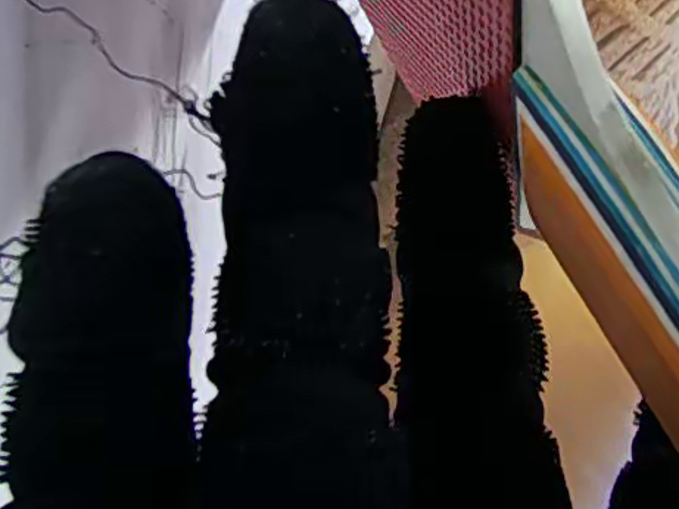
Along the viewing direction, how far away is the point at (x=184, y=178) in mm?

288

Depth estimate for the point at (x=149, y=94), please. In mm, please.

248

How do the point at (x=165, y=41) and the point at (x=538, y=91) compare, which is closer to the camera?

point at (x=538, y=91)

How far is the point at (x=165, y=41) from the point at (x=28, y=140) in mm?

51

